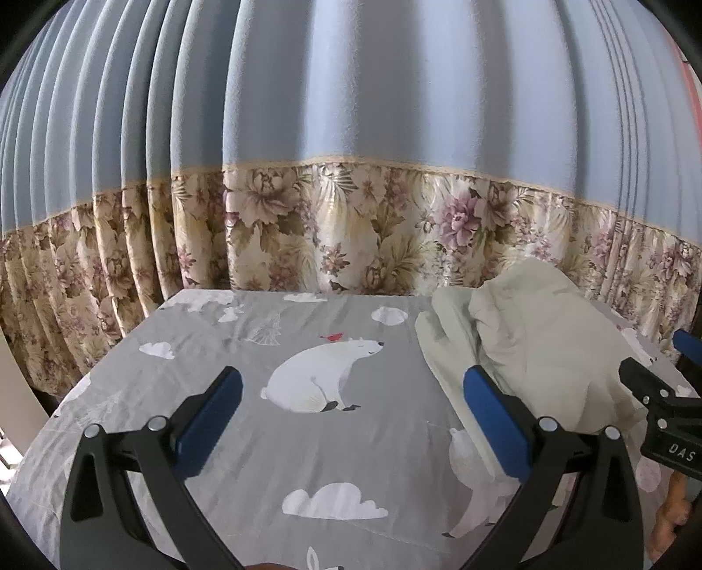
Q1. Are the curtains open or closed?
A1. The curtains are drawn closed.

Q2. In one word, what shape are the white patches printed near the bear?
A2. Cloud

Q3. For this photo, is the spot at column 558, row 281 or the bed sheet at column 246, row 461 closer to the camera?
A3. bed sheet at column 246, row 461

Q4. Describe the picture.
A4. A gripper with blue pads is held over a bed with a grey animal-and-cloud print sheet and a crumpled pale green cloth, in front of blue and floral curtains.

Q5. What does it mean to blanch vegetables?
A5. Boil briefly, then cool in ice water

